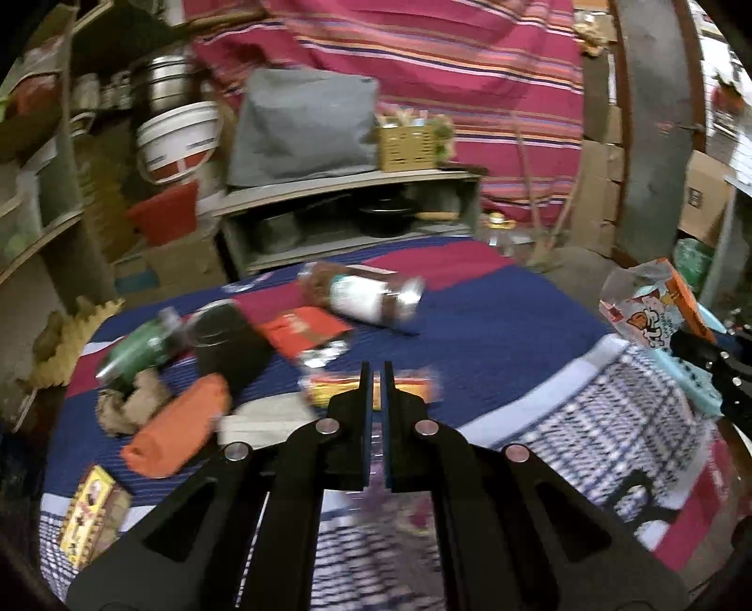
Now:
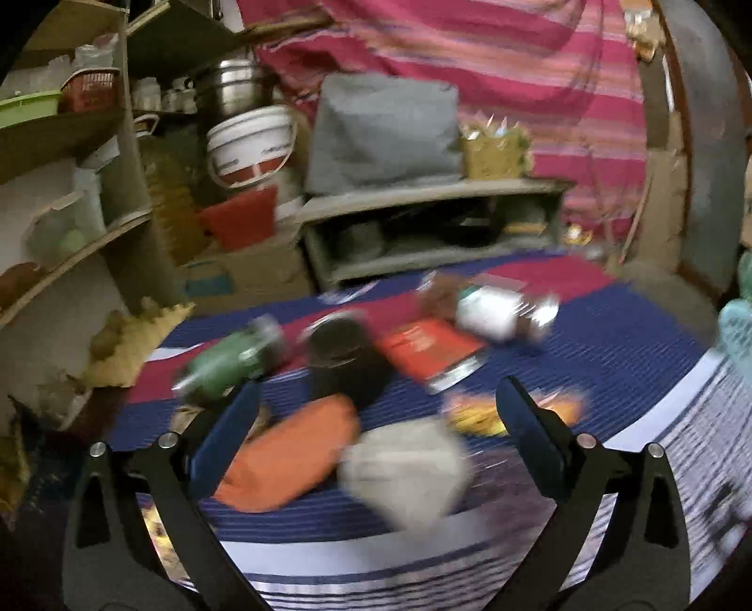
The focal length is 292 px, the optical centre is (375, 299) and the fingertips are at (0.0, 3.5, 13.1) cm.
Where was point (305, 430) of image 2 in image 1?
[190, 406]
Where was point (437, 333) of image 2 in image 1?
[314, 316]
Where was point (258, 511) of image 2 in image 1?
[160, 477]
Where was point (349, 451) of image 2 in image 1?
[223, 422]
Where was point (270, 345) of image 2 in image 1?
[174, 332]
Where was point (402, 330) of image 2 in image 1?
[284, 314]
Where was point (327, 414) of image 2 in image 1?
[205, 391]
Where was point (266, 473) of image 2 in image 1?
[164, 444]
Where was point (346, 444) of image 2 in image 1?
[221, 416]
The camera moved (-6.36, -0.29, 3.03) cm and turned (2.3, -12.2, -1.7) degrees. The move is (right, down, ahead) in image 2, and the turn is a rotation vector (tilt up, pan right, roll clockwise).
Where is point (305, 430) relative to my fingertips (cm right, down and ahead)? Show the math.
Match in image 1: (190, 406)
Lens distortion: too large to triangulate
Estimated depth ≈ 20.1 cm
Right of the camera ≈ -5.3 cm
Down from the camera ≈ 10.0 cm
Offset = (right, down, depth) - fingertips = (-5.3, 10.0, 20.1) - (0.0, 3.5, 13.1) = (-5.3, 6.5, 7.0) cm
Would closing now pinch that exact spot? no
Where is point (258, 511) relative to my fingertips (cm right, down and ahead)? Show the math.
Match in image 1: (160, 477)
Lens distortion: too large to triangulate
Estimated depth ≈ 15.7 cm
Right of the camera ≈ -8.6 cm
Down from the camera ≈ 15.4 cm
Offset = (right, down, depth) - fingertips = (-8.6, 15.4, 15.7) - (0.0, 3.5, 13.1) = (-8.6, 11.9, 2.6) cm
Would closing now pinch that exact spot? no
